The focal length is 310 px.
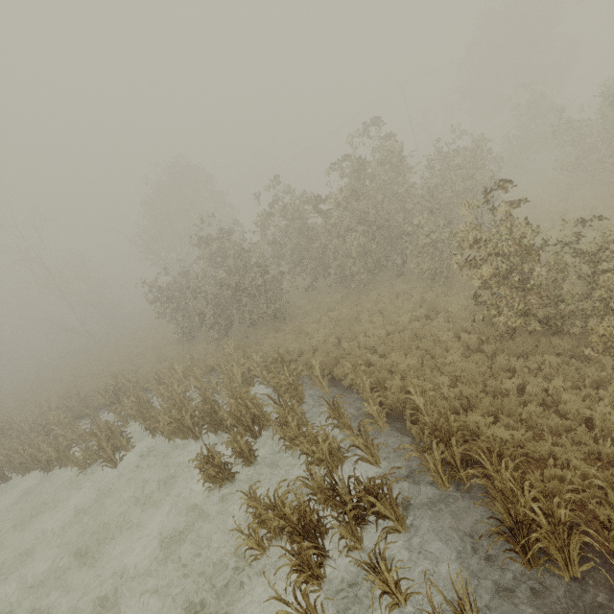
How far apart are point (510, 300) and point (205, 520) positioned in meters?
10.2

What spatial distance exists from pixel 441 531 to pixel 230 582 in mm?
4859

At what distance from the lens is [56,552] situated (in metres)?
10.1

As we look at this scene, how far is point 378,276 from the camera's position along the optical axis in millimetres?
17484

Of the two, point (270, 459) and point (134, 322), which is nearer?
point (270, 459)

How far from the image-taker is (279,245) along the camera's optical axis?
18.1 meters

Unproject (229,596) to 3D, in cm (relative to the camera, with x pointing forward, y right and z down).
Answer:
(673, -169, 634)

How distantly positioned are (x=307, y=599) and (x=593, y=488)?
5.08 m

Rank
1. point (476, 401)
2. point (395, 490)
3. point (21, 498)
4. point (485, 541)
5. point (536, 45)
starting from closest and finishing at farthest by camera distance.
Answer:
point (485, 541) → point (395, 490) → point (476, 401) → point (21, 498) → point (536, 45)

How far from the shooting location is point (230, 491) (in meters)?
9.15

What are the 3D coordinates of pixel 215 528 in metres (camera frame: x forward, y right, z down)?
(8.34, -2.49, 6.01)

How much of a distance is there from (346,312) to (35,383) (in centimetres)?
3239

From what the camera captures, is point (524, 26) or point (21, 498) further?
point (524, 26)

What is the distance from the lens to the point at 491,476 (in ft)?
16.4

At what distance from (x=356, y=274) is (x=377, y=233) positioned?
234 centimetres

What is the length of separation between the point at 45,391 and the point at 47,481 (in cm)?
1467

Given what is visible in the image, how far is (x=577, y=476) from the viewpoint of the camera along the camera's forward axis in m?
5.37

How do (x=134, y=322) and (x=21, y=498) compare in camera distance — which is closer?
(x=21, y=498)

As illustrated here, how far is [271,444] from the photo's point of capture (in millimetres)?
9984

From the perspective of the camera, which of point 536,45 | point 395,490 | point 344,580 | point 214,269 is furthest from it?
point 536,45

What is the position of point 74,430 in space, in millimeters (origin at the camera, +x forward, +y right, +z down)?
(14570, -11042, 5851)

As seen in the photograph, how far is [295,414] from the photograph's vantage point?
8.92 meters

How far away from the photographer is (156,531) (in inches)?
360
